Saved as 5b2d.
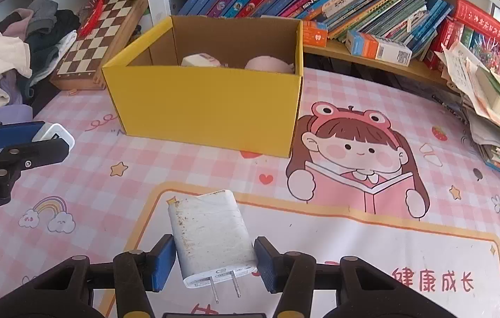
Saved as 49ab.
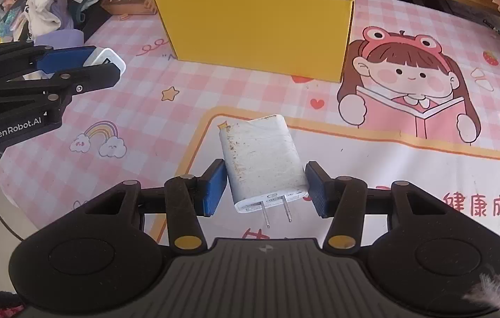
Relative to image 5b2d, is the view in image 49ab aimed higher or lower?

lower

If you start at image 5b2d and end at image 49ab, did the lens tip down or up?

down

